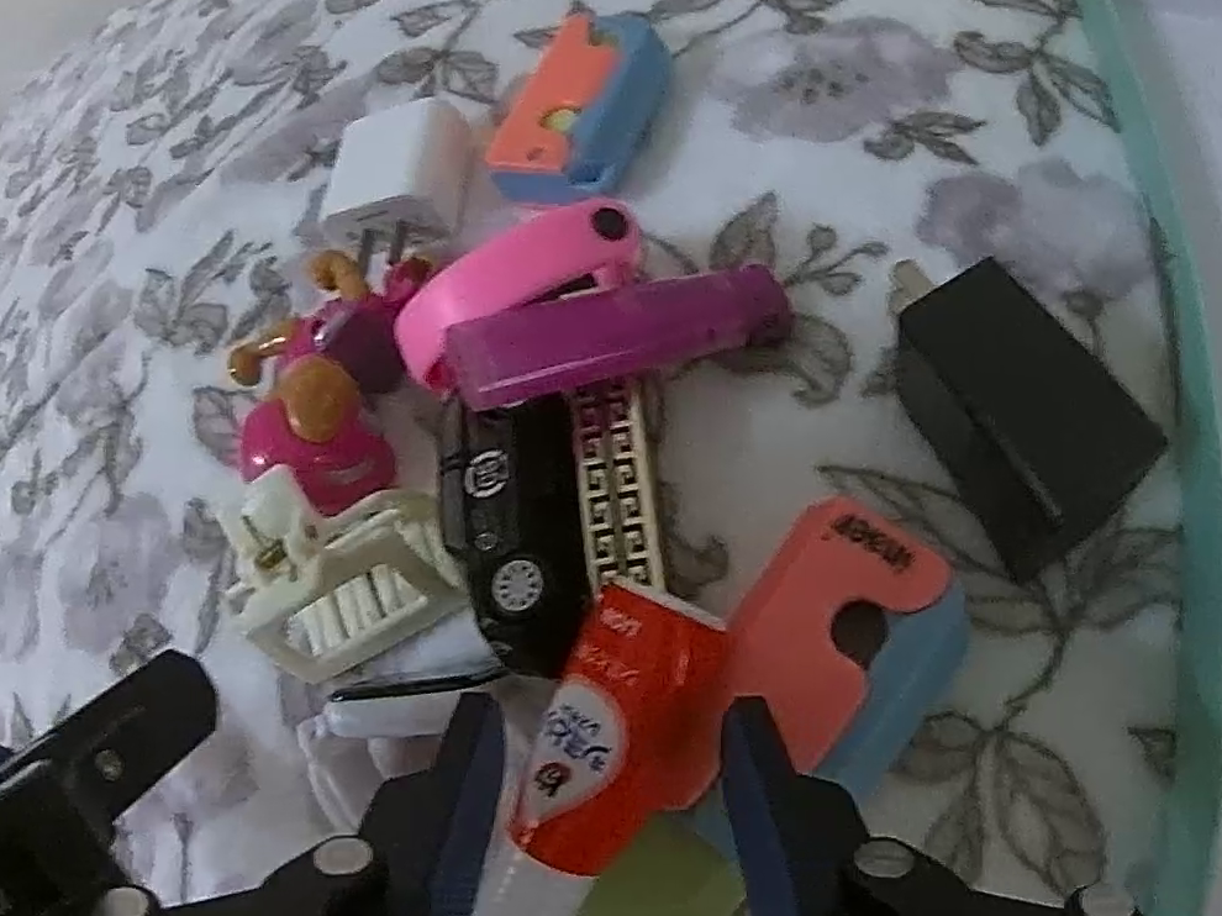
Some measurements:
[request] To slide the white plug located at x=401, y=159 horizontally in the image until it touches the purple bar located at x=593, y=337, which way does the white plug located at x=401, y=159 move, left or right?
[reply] right
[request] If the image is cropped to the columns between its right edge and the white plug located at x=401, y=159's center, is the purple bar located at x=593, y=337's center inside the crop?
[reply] yes
